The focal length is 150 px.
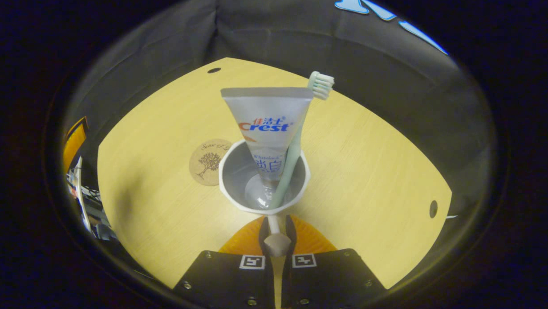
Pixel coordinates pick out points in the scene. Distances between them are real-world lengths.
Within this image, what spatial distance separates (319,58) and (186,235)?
24.97 inches

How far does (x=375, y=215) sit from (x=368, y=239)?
5.1 cm

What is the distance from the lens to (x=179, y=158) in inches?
9.82

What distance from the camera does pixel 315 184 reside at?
0.22 meters

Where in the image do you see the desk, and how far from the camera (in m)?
(369,171), 0.226 m

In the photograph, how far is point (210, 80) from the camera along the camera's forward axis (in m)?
0.40

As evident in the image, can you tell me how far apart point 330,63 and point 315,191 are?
0.44 meters

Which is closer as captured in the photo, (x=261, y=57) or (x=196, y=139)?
(x=196, y=139)

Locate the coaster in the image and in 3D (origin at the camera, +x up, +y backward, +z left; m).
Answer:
[207,165], at (-0.021, -0.238, 0.121)

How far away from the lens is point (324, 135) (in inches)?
10.70

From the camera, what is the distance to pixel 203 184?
0.22 meters

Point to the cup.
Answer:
[240, 196]

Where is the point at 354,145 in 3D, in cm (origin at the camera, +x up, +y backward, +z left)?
(2.1, -25.7, -16.3)

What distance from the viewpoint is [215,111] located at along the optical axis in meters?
0.31

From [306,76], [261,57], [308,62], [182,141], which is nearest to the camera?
[182,141]

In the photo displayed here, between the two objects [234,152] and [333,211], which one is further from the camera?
[333,211]

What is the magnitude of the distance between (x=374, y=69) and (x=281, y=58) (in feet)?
1.20

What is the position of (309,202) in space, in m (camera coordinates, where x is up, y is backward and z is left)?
(-0.084, -0.205, -0.054)

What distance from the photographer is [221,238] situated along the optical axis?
0.577 feet

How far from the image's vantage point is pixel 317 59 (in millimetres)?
369
